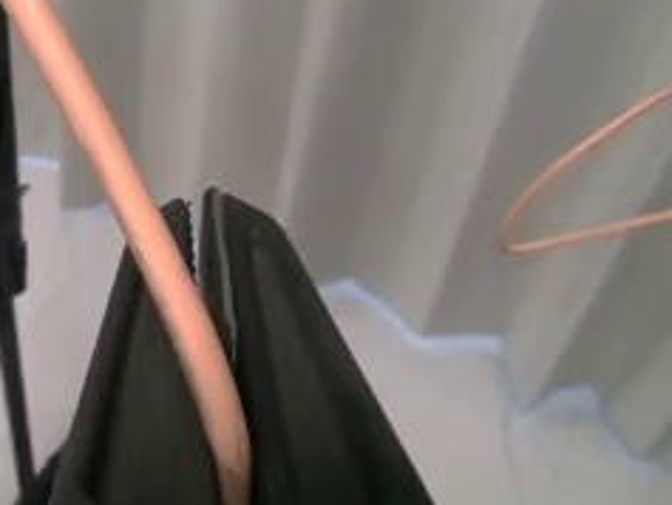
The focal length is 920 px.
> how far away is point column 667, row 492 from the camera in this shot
146 centimeters
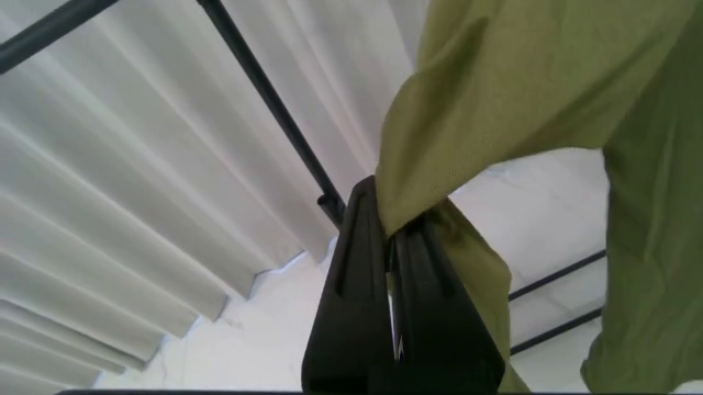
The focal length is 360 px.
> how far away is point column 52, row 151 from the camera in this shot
94 centimeters
